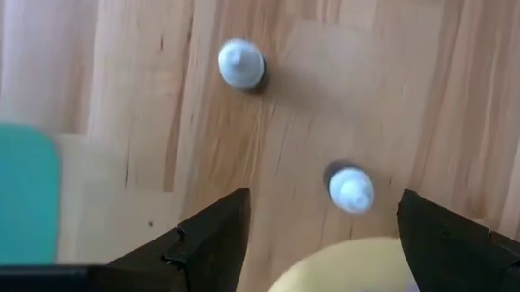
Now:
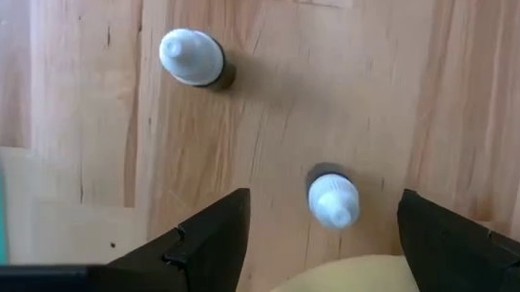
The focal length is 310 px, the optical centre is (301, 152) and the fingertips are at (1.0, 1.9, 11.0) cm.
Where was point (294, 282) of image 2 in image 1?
[309, 261]
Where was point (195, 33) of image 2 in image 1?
[249, 46]
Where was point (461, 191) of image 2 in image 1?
[458, 191]
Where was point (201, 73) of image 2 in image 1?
[248, 78]
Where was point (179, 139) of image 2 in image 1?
[216, 133]
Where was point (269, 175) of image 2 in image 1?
[293, 167]
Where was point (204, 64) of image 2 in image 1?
[252, 70]
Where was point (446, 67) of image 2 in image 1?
[448, 85]
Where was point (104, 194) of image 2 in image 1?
[146, 179]
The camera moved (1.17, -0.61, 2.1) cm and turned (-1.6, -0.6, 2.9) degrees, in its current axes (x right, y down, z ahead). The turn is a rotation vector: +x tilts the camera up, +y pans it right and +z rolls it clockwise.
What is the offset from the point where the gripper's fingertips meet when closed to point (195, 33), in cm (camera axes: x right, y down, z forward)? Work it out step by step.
Match in image 1: (249, 46)
Lens distortion: small
With the camera's turn undone = (249, 46) rotated by (1.6, 0.6, -2.9) degrees = (246, 39)
Parallax in x = 246 - 195 = 51 px
Pixels from centre = 246 - 301 = -55 px
Depth = (focal length · move right - pixels from centre · move ahead) / parallax = (310 · 1.17 - (-55) · 2.1) / 51 = (362.7 - (-115.5)) / 51 = 478.2 / 51 = 9.4 cm
Right of the camera = (x - centre x) · depth / focal length = (195 - 301) · 9.4 / 310 = -3.2 cm
Down from the camera = (y - centre y) · depth / focal length = (33 - 152) · 9.4 / 310 = -3.6 cm
From the fingertips = (right, down, depth) - fingertips = (-3.2, -3.6, 9.4) - (1.0, 1.9, 11.0) = (-4.2, -5.5, -1.6) cm
Would closing now pinch that exact spot? no
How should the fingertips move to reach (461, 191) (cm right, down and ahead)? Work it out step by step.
Match in image 1: (458, 191)
Lens distortion: small
With the camera's turn undone = (458, 191) rotated by (1.6, 0.6, -2.9) degrees = (463, 174)
Parallax in y = 174 - 191 = -17 px
Pixels from centre = 174 - 152 = 22 px
Depth = (focal length · move down - pixels from centre · move ahead) / parallax = (310 · (-0.61) - 22 · 2.1) / (-17) = (-189.1 - 46.2) / (-17) = -235.3 / (-17) = 13.8 cm
Right of the camera = (x - centre x) · depth / focal length = (461 - 301) · 13.8 / 310 = 7.1 cm
Down from the camera = (y - centre y) · depth / focal length = (191 - 152) · 13.8 / 310 = 1.7 cm
From the fingertips = (right, down, depth) - fingertips = (7.1, 1.7, 13.8) - (1.0, 1.9, 11.0) = (6.1, -0.2, 2.8) cm
Would closing now pinch that exact spot? no
